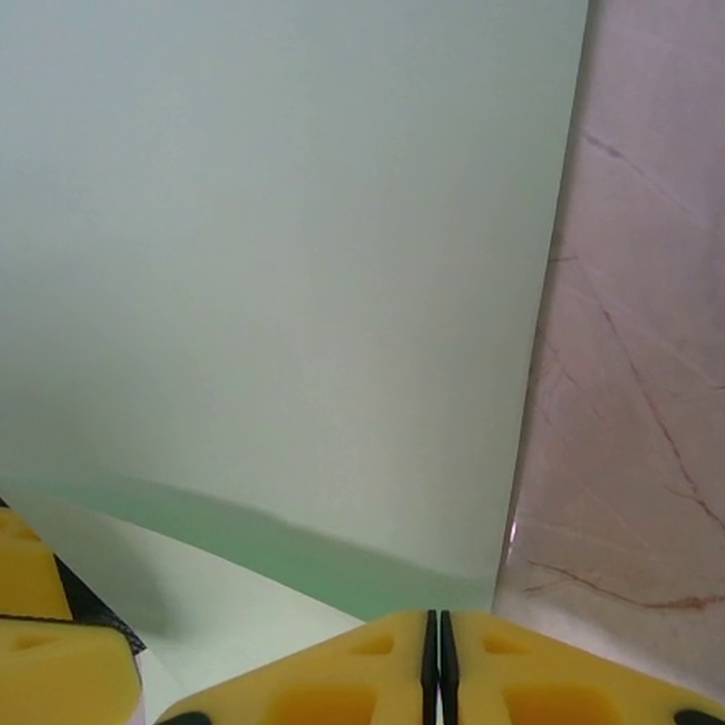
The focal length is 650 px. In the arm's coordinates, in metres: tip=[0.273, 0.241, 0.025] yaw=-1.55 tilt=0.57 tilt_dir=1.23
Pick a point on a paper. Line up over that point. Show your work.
Paper: at (273, 213)
Spot straight below the gripper: (486, 592)
Offset right in the picture: about -0.039 m
Offset up in the picture: about 0.060 m
Picture right, in the arm's axes = (cos(yaw), sin(yaw)) = (cos(-1.55), sin(-1.55)) = (0.021, -1.000)
Picture up, in the arm's axes = (-sin(yaw), cos(yaw)) = (1.000, 0.021)
Move = offset right * picture right + offset up * picture up = -0.039 * (0.021, -1.000) + 0.060 * (1.000, 0.021) = (0.059, 0.040) m
Goal = tip + move = (0.273, 0.241) + (0.059, 0.040) = (0.332, 0.281) m
Length of the move = sqrt(0.059^2 + 0.040^2) = 0.071 m
Lined up already (within 0.02 m)? 0.071 >= 0.02, so no
